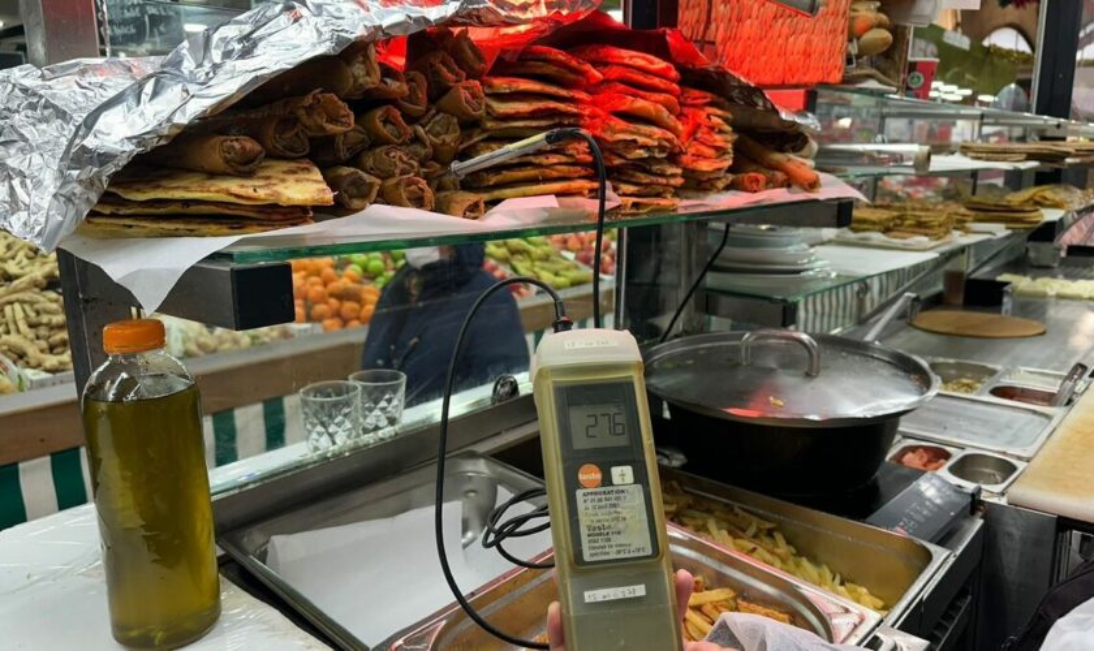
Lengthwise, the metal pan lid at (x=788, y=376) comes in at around forty centimetres.
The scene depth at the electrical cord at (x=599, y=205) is one hundred seven centimetres.
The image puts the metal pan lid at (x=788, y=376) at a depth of one hundred forty-five centimetres.
